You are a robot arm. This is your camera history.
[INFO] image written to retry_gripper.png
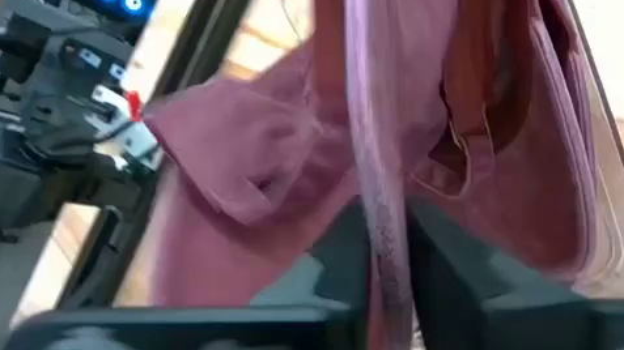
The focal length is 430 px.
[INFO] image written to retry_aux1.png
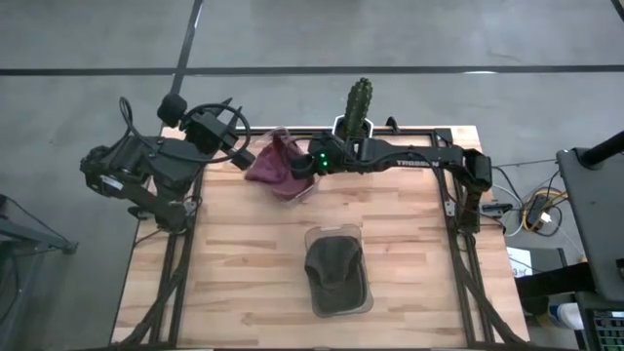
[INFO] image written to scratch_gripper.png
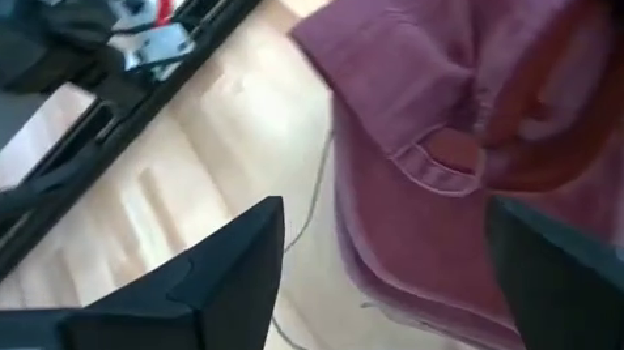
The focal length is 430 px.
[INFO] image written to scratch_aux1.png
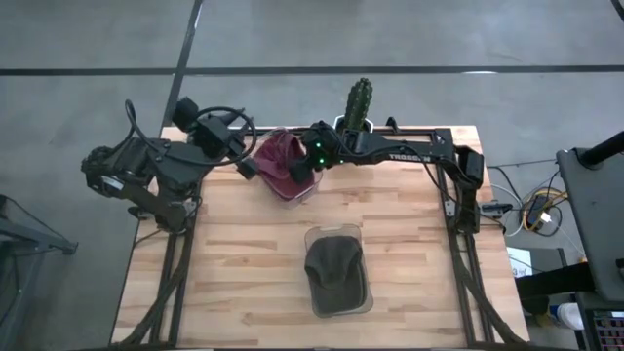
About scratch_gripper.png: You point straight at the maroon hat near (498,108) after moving 5 cm right and 1 cm up.
